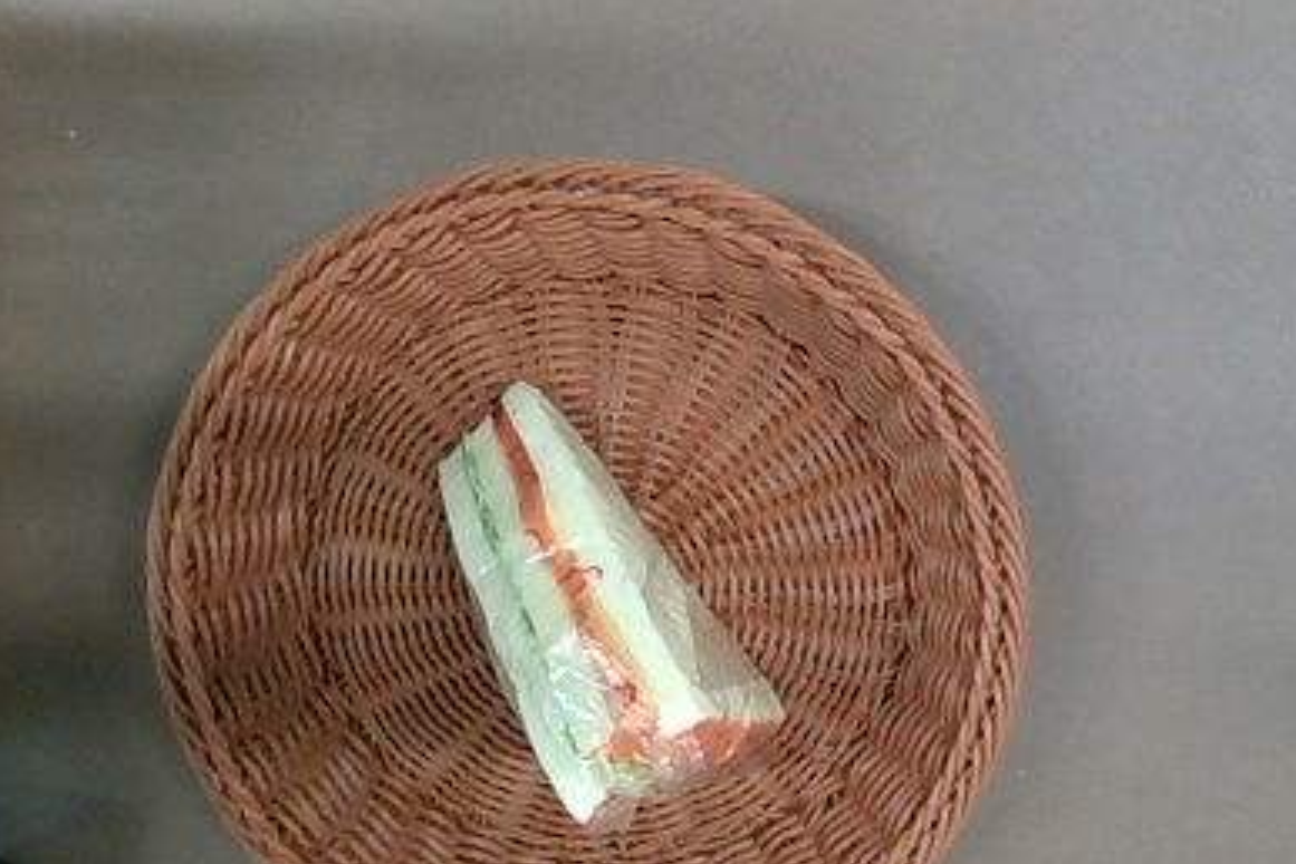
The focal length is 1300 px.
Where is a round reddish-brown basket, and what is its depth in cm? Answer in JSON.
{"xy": [256, 681], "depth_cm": 45.5}
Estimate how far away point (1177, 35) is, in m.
0.466
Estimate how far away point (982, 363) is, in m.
0.481
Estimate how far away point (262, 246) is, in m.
0.469
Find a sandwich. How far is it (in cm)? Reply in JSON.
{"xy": [604, 614], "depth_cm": 38.5}
